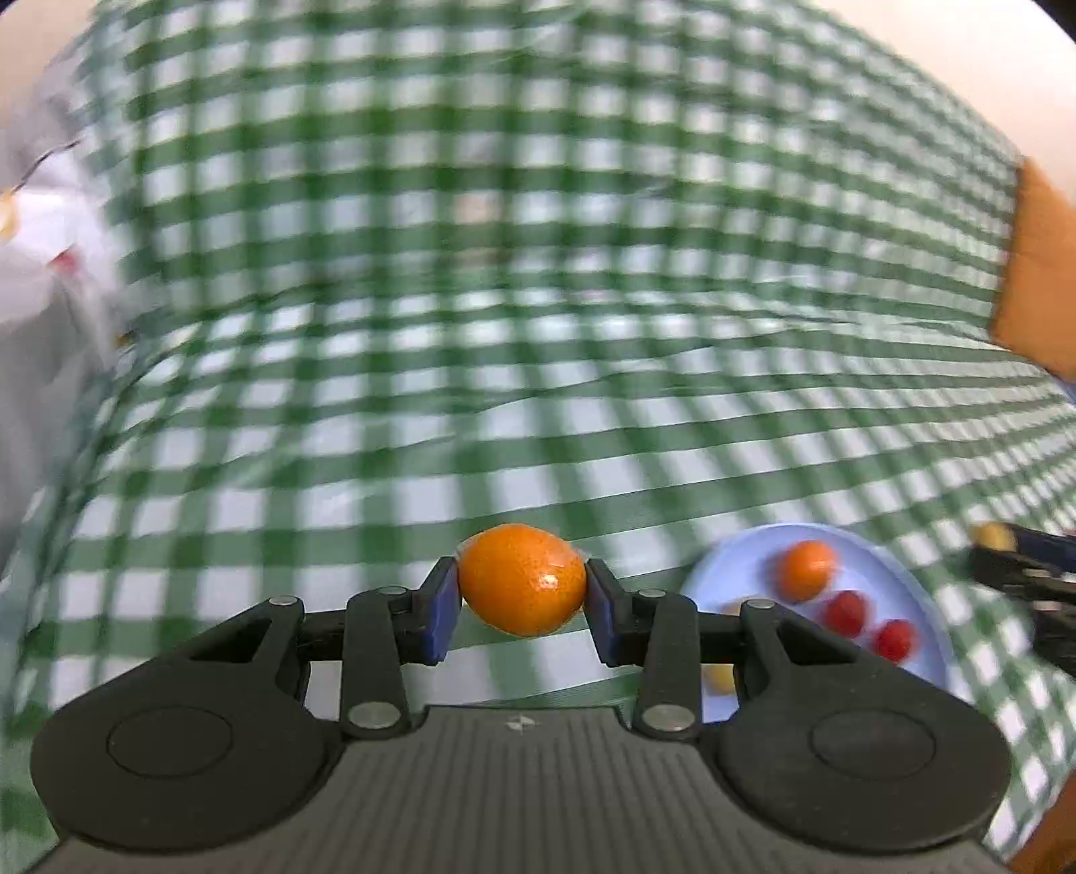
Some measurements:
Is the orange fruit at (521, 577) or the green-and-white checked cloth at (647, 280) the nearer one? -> The orange fruit.
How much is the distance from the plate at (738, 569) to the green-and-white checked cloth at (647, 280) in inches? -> About 15 in.
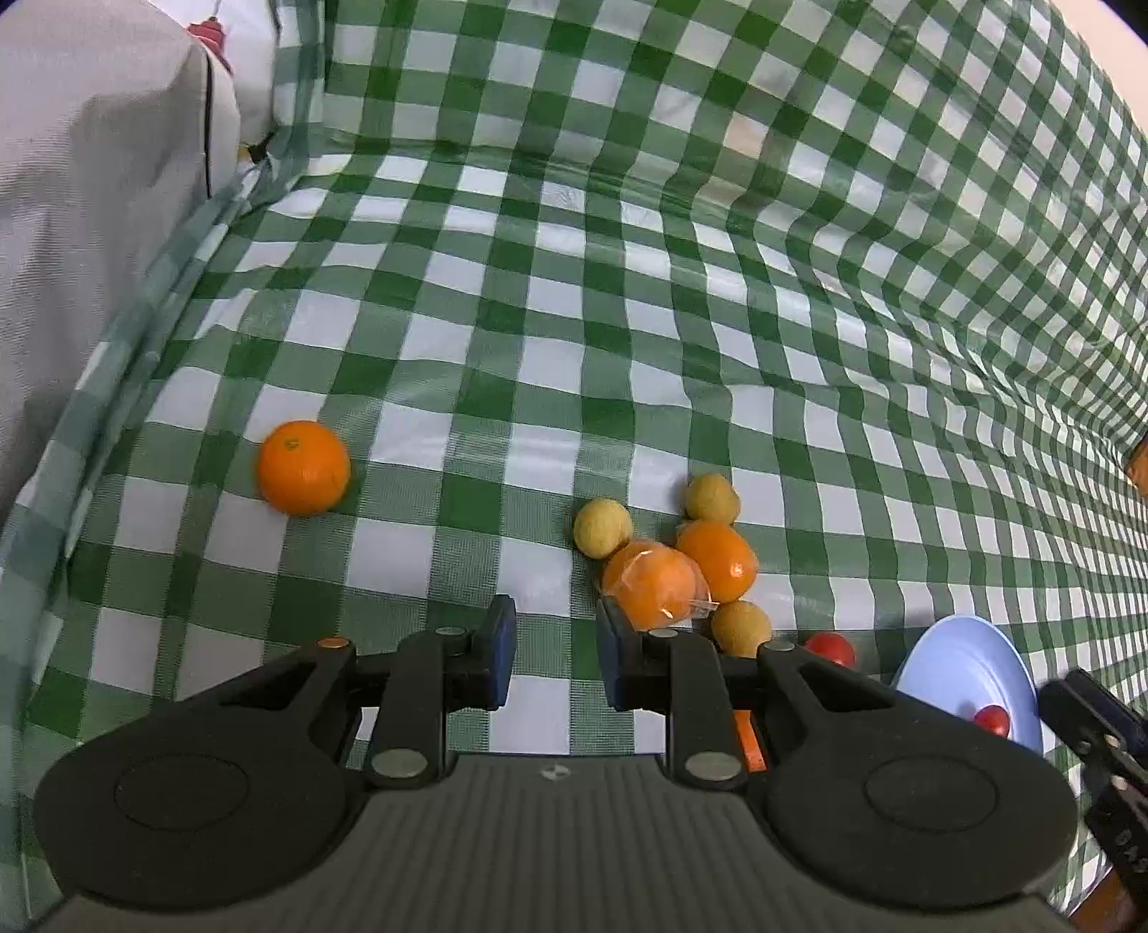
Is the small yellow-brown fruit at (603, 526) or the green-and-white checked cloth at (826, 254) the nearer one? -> The small yellow-brown fruit.
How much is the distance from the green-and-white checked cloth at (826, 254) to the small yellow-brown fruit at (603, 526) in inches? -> About 15 in.
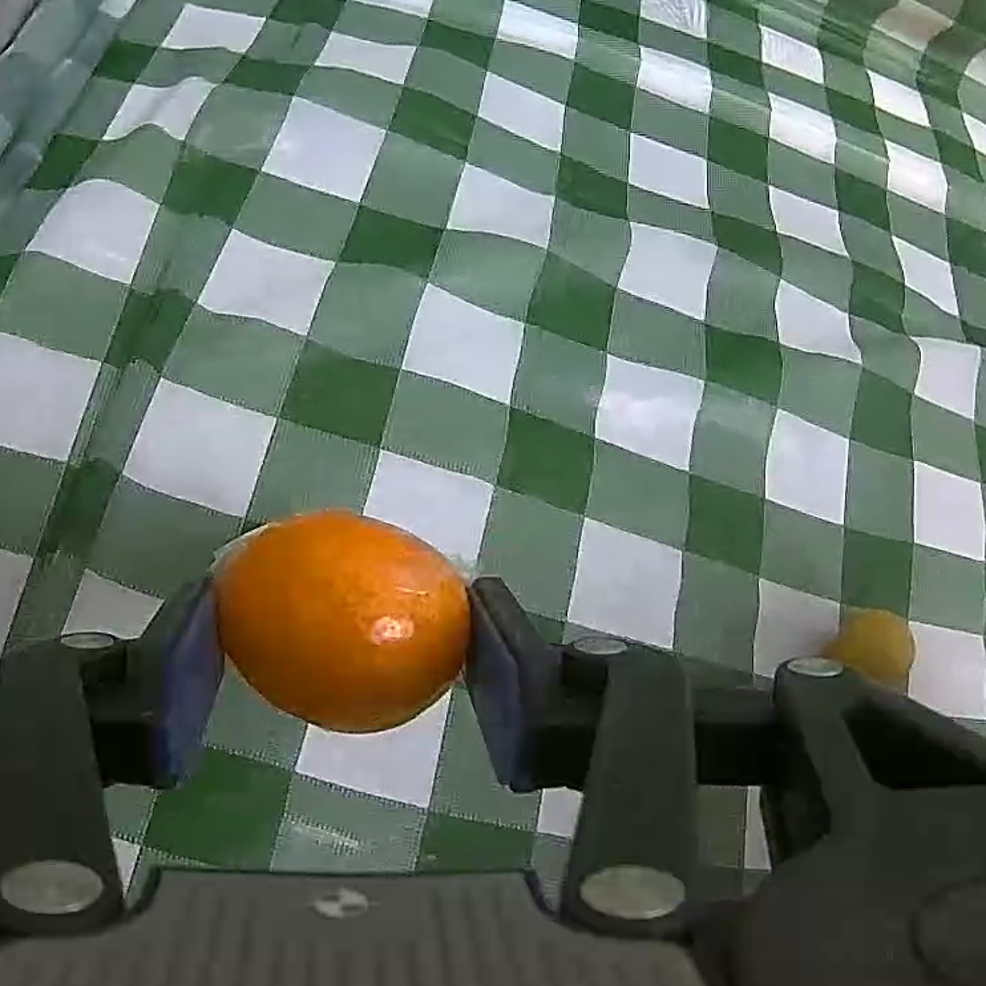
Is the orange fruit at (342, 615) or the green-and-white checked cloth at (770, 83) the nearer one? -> The orange fruit.
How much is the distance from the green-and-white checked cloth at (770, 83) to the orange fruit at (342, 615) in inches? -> About 15 in.
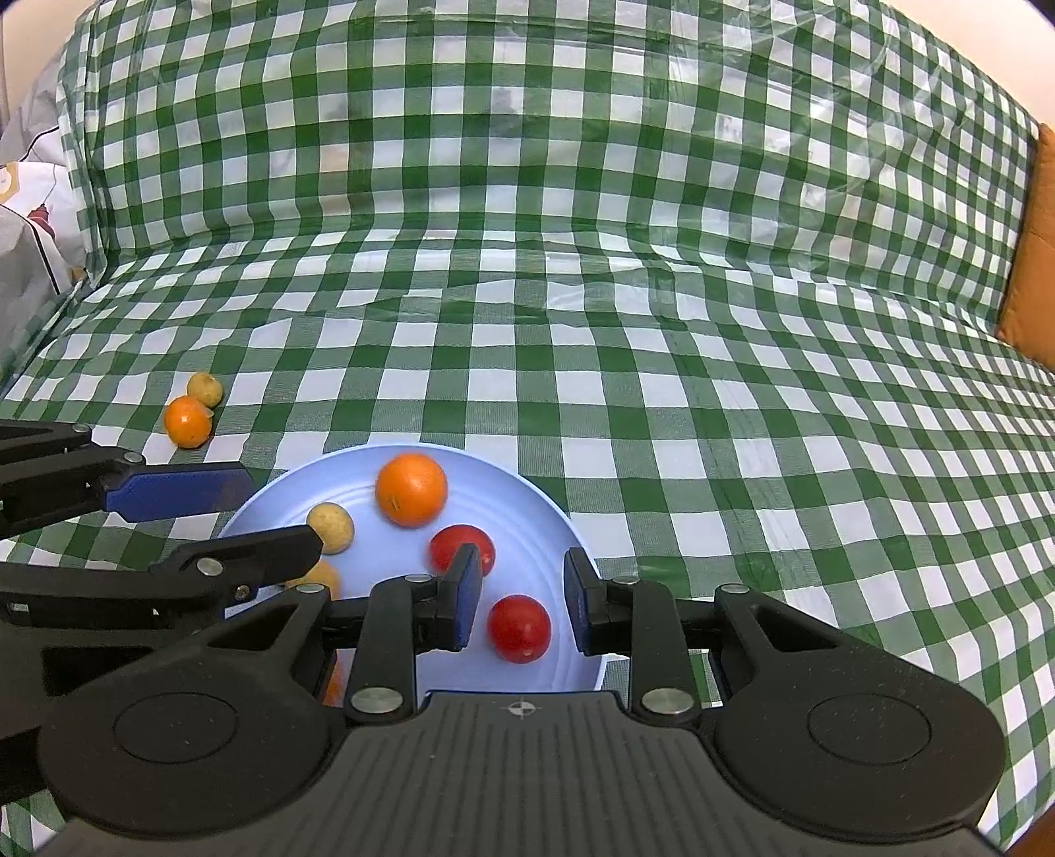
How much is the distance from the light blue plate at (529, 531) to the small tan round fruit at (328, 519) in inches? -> About 4 in.
